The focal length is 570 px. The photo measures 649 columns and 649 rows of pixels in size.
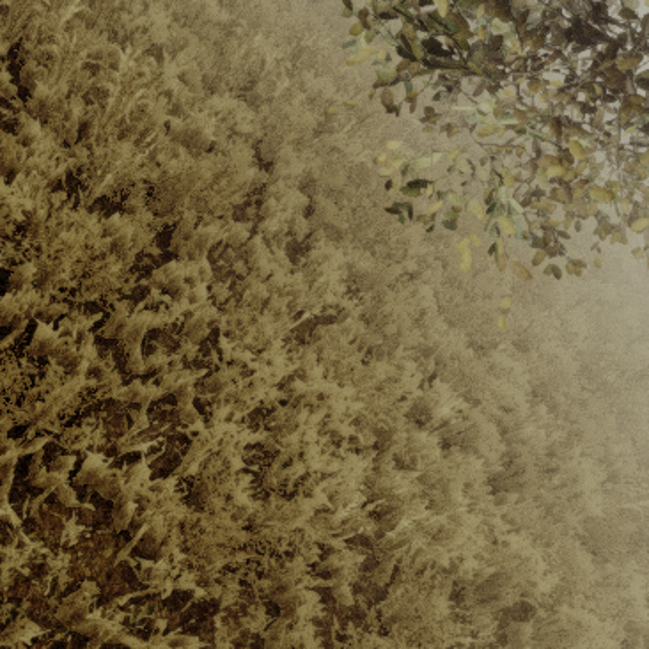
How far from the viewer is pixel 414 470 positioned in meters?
5.10

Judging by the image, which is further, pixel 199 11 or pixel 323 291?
pixel 199 11

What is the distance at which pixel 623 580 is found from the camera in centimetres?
623

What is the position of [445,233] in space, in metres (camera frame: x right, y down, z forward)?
(1.58, -1.26, 7.71)

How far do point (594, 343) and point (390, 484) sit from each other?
17.8 ft

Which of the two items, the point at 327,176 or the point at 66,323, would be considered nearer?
the point at 66,323

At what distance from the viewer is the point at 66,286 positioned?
11.3 ft

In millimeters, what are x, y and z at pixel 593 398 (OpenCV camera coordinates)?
(3187, 817, 7483)

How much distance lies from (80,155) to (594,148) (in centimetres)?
375

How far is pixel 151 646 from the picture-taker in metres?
2.78

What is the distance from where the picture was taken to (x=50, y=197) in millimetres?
3744

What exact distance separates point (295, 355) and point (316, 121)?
130 inches

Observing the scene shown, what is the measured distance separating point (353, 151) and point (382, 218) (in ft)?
3.36

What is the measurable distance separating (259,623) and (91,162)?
350cm

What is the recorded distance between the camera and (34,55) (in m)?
4.21

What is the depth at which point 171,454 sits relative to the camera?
3.77 metres

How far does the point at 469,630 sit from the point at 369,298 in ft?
9.44

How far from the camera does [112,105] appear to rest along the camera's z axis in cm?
427

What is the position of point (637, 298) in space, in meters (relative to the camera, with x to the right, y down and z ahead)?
(6.04, -0.61, 11.97)

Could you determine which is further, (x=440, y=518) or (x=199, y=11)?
(x=199, y=11)

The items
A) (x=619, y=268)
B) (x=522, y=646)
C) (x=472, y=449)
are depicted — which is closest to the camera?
(x=522, y=646)

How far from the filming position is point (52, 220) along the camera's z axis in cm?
368

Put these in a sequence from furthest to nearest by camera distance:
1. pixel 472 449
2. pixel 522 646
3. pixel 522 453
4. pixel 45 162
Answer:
pixel 522 453, pixel 472 449, pixel 522 646, pixel 45 162
